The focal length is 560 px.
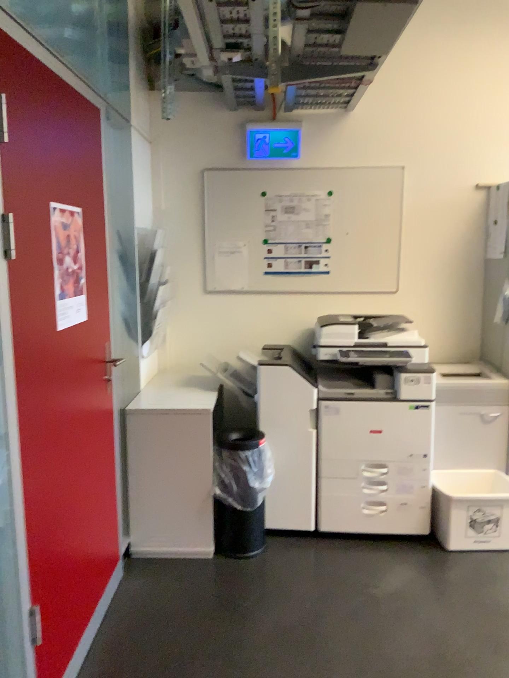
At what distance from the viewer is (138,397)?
2.86 metres

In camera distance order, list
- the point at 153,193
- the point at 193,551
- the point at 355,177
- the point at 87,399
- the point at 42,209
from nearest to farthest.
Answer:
the point at 42,209, the point at 87,399, the point at 193,551, the point at 153,193, the point at 355,177

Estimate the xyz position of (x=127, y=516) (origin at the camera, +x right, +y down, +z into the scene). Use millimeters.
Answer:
(-627, 920, 2801)

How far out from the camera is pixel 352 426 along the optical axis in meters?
2.91

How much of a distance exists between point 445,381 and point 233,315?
1317mm

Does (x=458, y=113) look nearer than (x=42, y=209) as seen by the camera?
No

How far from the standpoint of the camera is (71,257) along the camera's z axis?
195 centimetres

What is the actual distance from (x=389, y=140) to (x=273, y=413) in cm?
177

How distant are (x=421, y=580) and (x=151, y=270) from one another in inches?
81.1

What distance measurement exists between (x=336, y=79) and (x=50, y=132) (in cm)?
133

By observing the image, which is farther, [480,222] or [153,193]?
[480,222]

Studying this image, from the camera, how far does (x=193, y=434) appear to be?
272 cm

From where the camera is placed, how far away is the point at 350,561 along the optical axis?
2.79m

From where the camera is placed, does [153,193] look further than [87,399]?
Yes

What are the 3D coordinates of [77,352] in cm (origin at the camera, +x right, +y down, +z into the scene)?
(-65, 8, 208)

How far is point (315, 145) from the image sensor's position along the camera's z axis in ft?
11.1

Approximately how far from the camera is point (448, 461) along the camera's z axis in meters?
3.12

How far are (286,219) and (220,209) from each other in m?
0.41

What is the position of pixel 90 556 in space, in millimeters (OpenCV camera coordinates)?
(-644, 886, 2221)

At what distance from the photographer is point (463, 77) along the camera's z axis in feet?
10.8

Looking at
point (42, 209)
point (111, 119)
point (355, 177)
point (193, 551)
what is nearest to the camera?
point (42, 209)

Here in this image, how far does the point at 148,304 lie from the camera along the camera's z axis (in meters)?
3.07

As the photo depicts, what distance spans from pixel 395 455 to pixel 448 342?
0.96m
